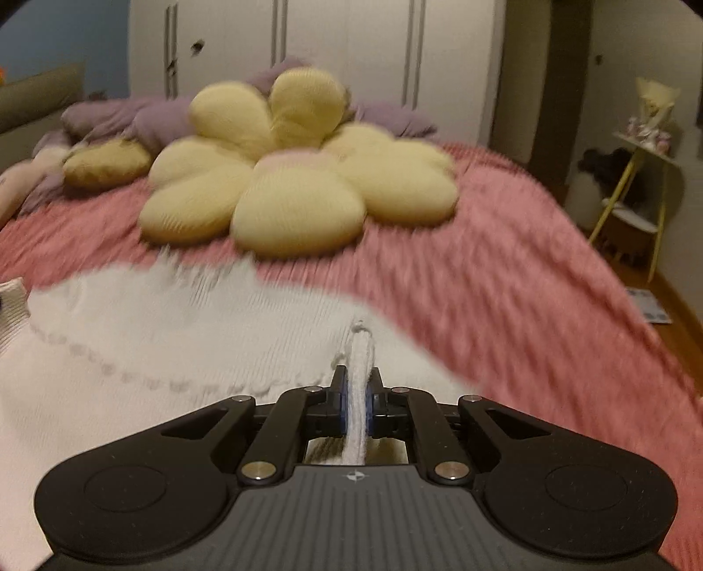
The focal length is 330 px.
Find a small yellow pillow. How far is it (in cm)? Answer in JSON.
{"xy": [115, 163], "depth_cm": 55.9}
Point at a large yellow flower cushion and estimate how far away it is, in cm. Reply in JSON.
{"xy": [296, 211], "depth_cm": 33.7}
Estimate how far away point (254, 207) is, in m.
0.346
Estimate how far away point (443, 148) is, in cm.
76.2
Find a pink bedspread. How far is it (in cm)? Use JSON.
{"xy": [504, 290], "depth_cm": 30.0}
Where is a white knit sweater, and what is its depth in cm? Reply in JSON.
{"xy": [121, 349], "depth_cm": 22.2}
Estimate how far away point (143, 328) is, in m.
0.245
